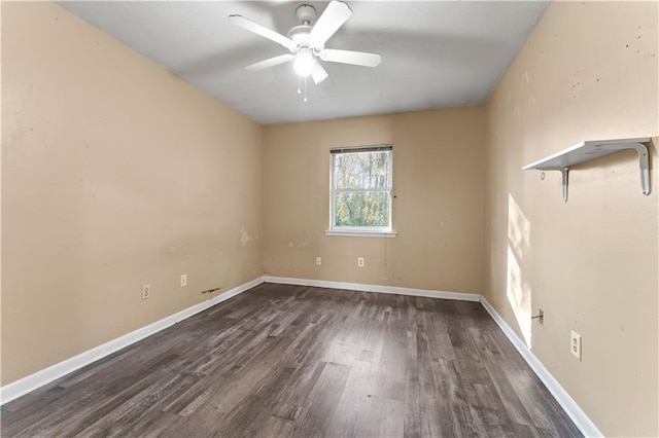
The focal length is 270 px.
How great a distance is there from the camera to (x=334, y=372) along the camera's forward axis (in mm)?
1883

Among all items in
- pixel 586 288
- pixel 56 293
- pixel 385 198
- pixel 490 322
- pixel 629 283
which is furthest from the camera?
pixel 385 198

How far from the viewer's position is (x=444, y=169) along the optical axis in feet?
11.5

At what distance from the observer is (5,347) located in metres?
1.57

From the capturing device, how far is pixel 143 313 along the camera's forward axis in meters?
2.41

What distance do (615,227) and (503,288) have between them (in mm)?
1598

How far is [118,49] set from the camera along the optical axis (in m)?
2.17

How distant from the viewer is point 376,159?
150 inches

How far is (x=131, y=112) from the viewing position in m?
2.29

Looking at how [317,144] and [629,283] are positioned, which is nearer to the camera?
[629,283]

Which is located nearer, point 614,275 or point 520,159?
point 614,275

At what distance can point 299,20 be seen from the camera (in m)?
1.87

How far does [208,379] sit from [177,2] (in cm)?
247

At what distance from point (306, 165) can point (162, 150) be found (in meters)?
1.95

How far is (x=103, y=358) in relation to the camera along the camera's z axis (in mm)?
2041

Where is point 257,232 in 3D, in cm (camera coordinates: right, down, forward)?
(-110, 21, 418)

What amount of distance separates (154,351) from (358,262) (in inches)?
98.2

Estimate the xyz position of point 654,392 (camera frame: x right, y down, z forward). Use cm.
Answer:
(120, 64, 101)

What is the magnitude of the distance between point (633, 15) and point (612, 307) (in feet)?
4.06

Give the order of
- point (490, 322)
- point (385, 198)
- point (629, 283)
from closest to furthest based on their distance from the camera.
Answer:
point (629, 283), point (490, 322), point (385, 198)

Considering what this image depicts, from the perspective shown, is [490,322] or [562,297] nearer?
[562,297]

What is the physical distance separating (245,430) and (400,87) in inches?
123

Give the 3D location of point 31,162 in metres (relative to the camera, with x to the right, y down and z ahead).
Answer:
(-1.84, -0.35, 1.68)
